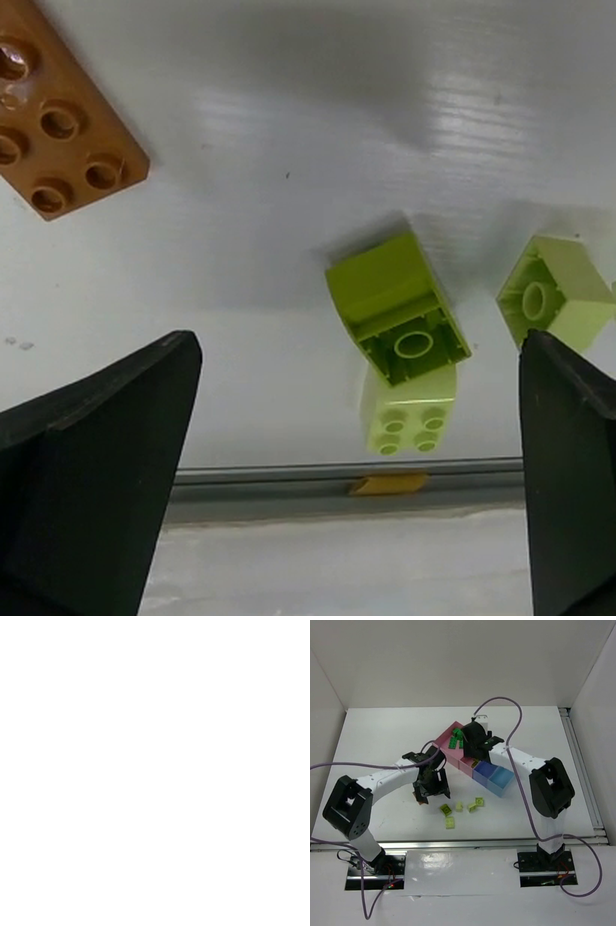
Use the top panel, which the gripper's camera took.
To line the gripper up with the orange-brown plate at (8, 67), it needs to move 7 cm to the left.
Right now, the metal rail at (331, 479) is 17 cm from the gripper tips.
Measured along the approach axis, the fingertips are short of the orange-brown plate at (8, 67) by 4 cm.
